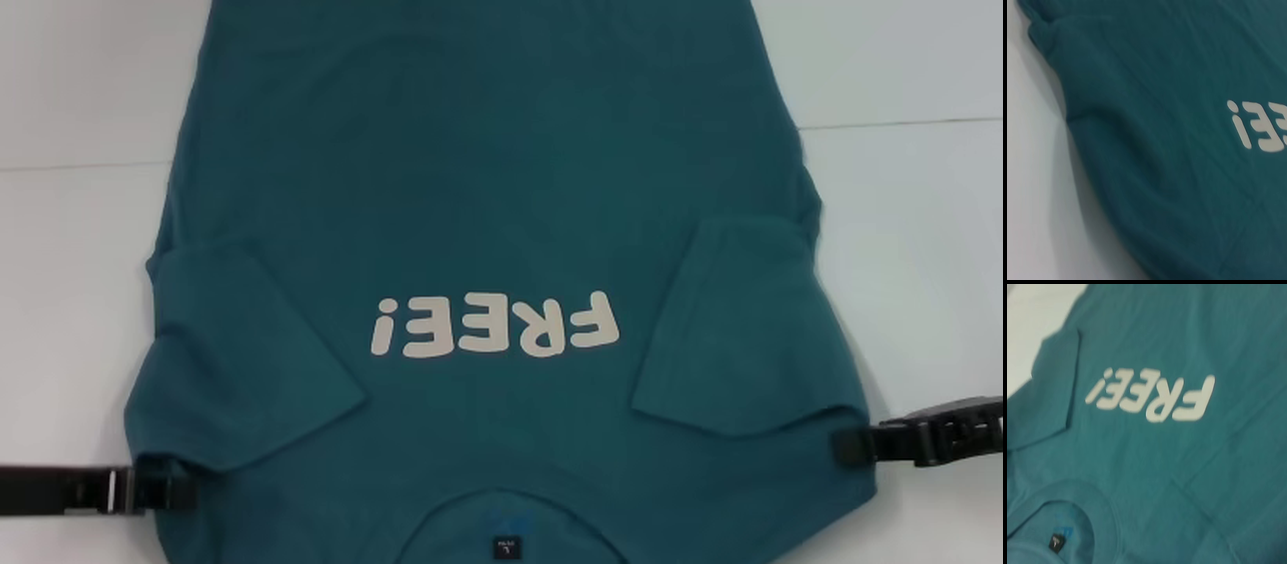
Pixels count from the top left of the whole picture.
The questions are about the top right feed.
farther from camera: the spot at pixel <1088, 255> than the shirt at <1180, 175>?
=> No
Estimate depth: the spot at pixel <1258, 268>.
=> Its depth is about 9.4 inches.
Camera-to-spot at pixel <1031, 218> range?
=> Close to 7.1 inches.
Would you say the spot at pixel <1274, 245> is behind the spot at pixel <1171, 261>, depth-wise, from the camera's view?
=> Yes
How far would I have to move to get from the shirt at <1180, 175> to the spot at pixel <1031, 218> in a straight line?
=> About 3.9 inches, straight-line.
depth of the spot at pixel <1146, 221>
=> Approximately 8.1 inches.
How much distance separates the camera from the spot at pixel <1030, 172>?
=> Roughly 7.6 inches from the viewpoint.
